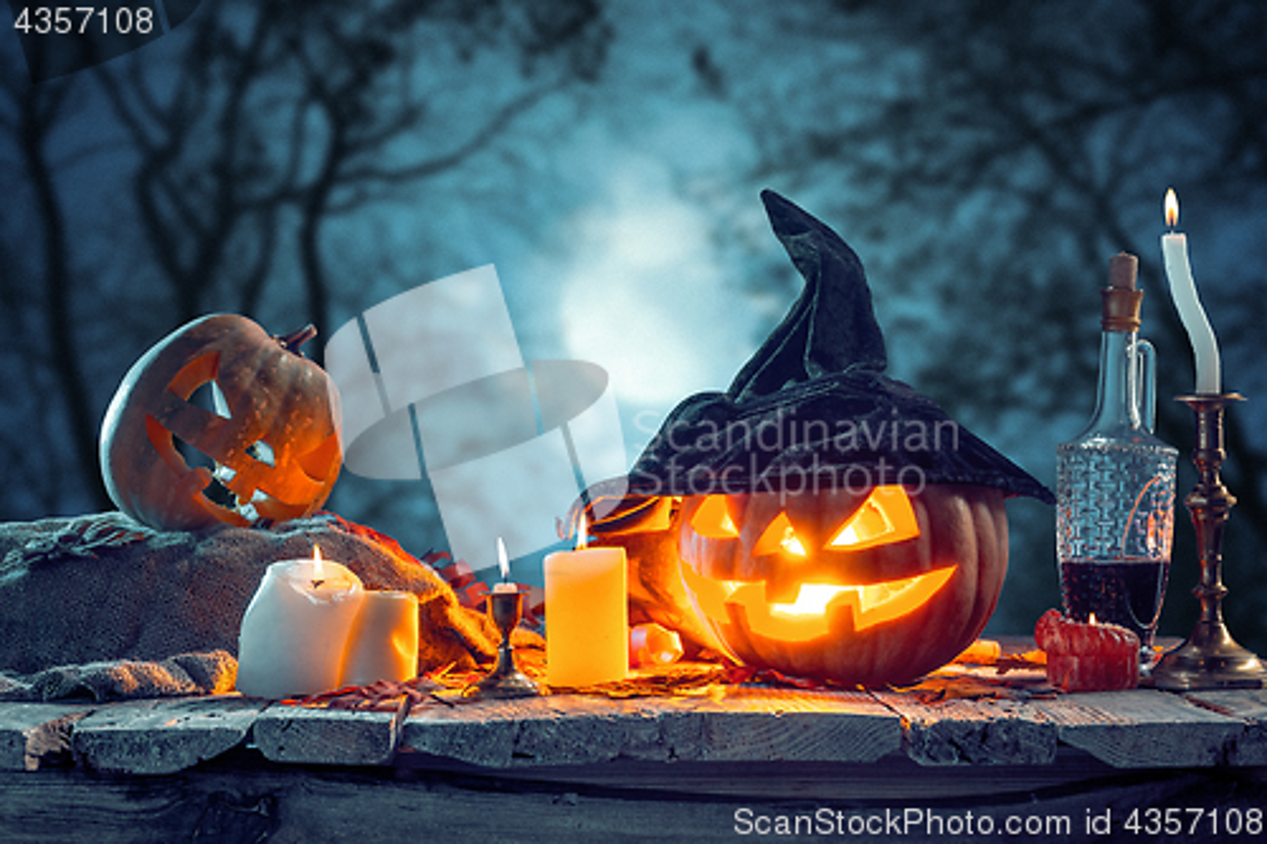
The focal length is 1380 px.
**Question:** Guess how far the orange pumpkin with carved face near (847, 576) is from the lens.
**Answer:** 0.954 meters

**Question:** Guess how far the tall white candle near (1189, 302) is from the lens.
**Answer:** 1.072 meters

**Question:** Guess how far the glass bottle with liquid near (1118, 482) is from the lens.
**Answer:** 1.084 meters

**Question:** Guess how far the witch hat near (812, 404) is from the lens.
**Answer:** 1.000 meters

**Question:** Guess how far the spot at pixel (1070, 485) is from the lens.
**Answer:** 1.104 meters

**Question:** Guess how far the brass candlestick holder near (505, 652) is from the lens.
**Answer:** 0.977 meters

